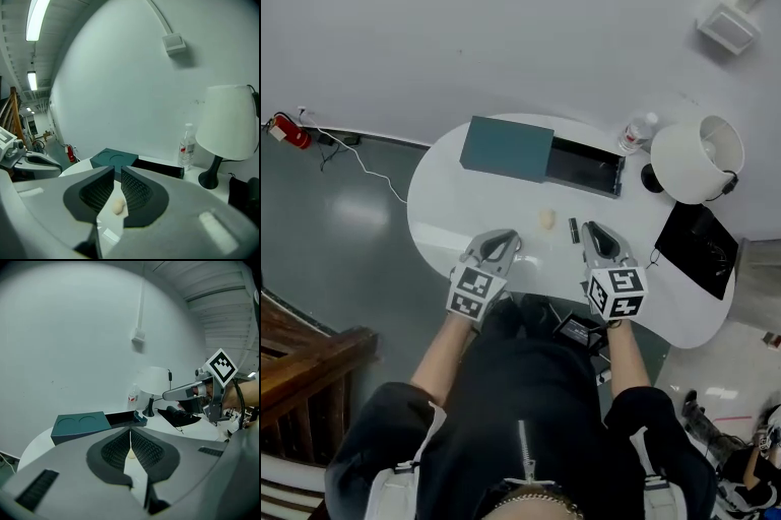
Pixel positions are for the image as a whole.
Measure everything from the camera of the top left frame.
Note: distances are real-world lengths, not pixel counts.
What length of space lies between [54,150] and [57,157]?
834 mm

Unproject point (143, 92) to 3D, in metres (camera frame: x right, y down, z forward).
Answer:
(0.079, -0.198, 0.410)

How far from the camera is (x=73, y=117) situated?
1088mm

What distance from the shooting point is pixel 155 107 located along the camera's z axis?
404 millimetres

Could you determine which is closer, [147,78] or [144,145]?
[147,78]

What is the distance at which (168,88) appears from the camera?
0.341 meters

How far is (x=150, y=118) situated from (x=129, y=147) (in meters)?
0.268

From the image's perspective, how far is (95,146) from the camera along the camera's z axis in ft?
2.924

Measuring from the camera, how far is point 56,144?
273.9 cm

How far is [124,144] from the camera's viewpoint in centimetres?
60.9

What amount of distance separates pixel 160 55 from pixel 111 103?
418mm

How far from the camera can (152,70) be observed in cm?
34.4

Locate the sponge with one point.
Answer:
(118,207)

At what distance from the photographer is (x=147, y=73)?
1.192 ft

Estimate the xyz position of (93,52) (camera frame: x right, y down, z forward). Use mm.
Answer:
(-290, -665, 490)

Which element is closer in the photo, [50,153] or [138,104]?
[138,104]

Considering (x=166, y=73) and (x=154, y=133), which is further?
(x=154, y=133)

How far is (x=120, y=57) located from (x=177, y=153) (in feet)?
2.148
